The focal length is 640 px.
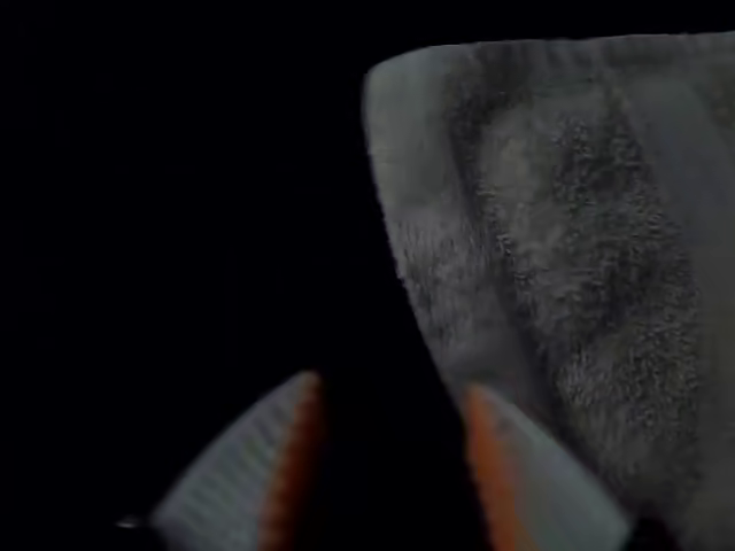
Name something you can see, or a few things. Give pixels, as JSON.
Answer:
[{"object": "towel", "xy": [597, 219]}]

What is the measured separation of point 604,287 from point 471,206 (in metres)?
0.030

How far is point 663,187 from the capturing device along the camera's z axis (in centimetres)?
13.1

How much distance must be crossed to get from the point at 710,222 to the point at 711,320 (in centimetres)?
2.4

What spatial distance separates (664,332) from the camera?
12.1 cm

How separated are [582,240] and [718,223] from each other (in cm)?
4.3

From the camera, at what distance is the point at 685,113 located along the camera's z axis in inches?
5.52

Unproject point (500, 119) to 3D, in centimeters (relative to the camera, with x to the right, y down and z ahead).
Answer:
(2.2, -3.6, 13.0)

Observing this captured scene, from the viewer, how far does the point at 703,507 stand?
0.364 ft

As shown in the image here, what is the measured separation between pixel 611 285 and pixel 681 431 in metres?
0.035

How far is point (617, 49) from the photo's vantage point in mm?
142

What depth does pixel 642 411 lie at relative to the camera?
0.381 ft

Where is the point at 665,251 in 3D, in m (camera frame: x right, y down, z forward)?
(0.058, -0.008, 0.126)

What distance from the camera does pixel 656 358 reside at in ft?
0.391

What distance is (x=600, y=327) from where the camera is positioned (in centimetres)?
11.7
